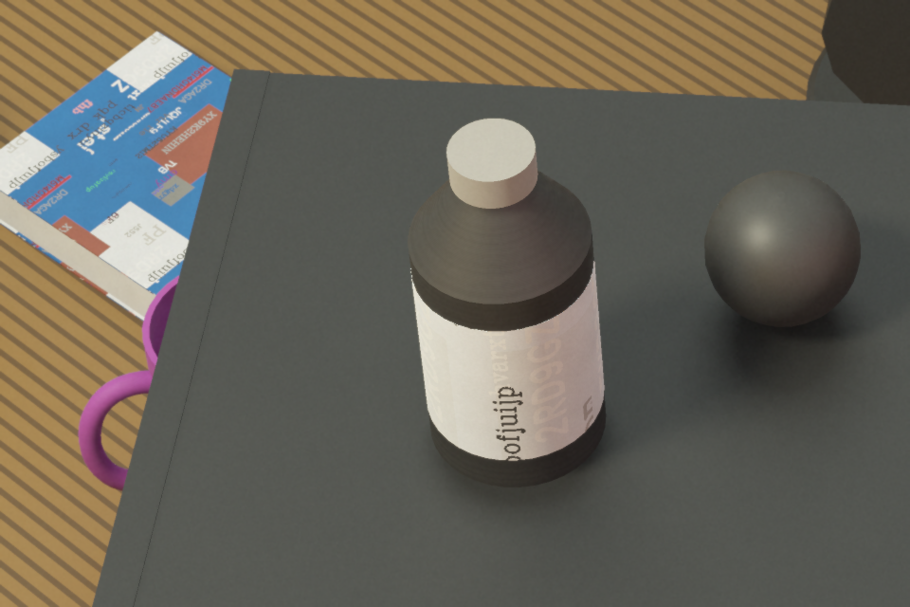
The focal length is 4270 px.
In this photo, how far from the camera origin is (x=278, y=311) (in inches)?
62.41

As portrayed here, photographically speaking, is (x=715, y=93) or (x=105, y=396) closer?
(x=105, y=396)

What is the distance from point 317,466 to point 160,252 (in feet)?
1.53

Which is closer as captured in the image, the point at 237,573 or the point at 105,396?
the point at 237,573

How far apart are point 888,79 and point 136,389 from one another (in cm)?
37.0

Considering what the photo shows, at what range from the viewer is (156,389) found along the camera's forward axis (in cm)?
156.3

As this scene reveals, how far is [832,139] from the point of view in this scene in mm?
1623

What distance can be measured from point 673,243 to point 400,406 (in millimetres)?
126

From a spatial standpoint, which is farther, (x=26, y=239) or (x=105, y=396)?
(x=26, y=239)

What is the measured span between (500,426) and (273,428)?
97 mm

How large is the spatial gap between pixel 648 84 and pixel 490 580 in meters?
0.62

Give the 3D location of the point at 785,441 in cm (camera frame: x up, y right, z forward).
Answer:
(-4.9, 11.8, 152.3)

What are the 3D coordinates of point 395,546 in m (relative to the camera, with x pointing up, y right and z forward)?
(-0.086, -0.021, 1.504)

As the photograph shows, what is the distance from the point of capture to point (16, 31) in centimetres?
213.3

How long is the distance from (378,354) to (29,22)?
621 mm

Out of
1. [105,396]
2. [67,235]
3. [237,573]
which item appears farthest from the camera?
[67,235]

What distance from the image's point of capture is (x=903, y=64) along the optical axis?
1.92 meters

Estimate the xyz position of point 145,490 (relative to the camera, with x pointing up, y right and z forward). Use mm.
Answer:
(-67, -111, 1530)

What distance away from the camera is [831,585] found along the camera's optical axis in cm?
147.7

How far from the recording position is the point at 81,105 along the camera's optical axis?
80.88 inches

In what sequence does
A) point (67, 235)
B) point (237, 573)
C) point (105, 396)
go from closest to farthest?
point (237, 573)
point (105, 396)
point (67, 235)

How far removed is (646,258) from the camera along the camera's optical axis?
1589 mm

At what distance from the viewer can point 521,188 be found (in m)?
1.44
